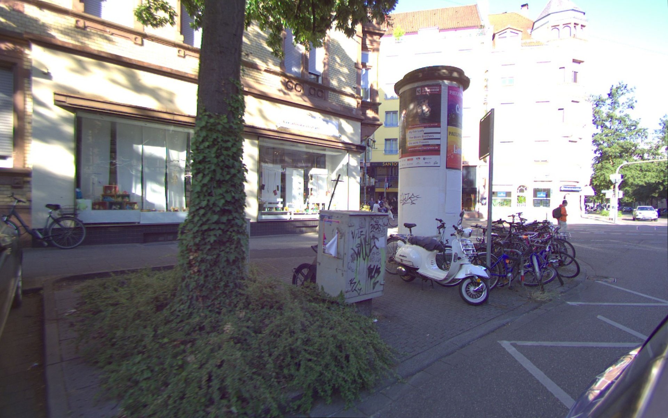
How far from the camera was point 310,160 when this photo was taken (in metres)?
18.5

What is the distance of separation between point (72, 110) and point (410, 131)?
307 inches

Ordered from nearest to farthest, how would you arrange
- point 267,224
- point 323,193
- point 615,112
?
point 267,224 → point 323,193 → point 615,112

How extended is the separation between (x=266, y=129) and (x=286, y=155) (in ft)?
19.7

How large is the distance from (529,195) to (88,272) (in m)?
35.4

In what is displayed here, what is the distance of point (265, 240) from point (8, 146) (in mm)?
6268

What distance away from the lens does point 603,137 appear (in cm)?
5383

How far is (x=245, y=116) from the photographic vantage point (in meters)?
3.50

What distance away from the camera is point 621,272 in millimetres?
7754

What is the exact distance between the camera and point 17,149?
7.62 meters

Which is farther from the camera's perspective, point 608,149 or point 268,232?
point 608,149

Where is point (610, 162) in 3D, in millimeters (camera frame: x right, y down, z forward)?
(44058, -6458, 54233)

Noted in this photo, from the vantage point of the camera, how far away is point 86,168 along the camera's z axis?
8729 mm

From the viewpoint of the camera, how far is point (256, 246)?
9.17 meters

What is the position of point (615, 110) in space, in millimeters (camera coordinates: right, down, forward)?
(44147, -13968, 53264)

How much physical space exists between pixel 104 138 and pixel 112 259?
150 inches

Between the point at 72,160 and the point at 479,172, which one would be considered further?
the point at 479,172

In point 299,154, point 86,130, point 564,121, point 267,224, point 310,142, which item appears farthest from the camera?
point 564,121

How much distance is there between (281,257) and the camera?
7.88m

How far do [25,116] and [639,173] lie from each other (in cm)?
6855

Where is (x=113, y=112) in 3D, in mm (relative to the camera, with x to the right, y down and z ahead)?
(-5358, -2215, 8581)

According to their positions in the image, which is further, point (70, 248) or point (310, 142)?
point (310, 142)

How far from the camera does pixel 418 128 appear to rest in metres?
7.40
